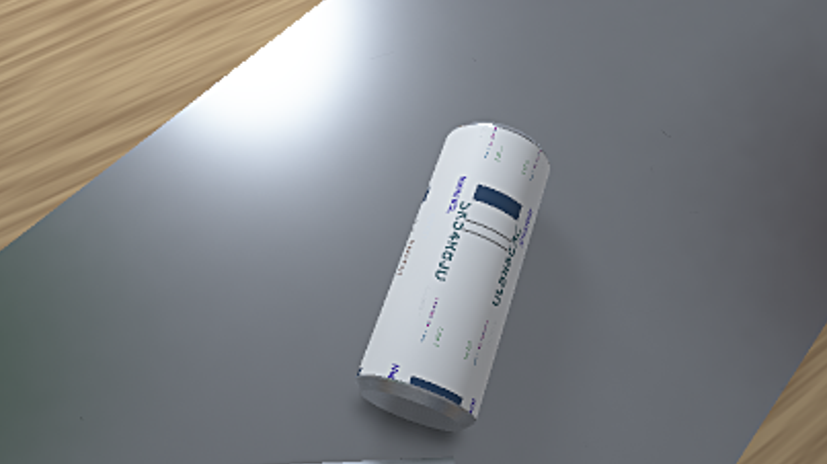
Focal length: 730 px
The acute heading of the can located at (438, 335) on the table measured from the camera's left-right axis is 71°.
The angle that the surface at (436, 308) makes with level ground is 9°.
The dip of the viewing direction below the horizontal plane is 67°.
